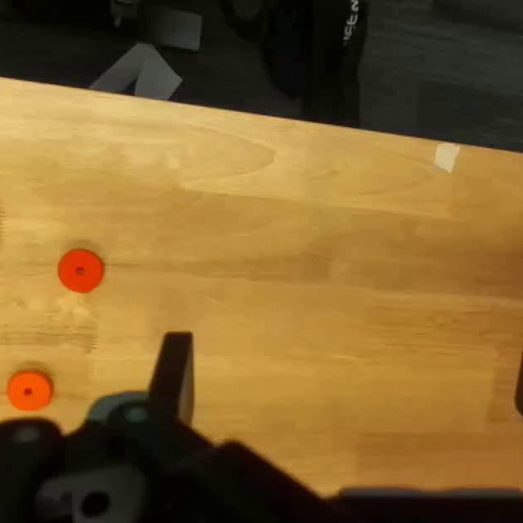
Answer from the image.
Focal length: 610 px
Q: If a scanner read this picture from top to bottom, which of the orange disk at (28, 384) or the small round orange-red disk at (81, 267) would get scanned last?
Options: the orange disk | the small round orange-red disk
A: the orange disk
Q: Within the frame, could more equal-width items be lined up side by side to the right of the orange disk at (28, 384) than to its left?
Options: yes | no
A: yes
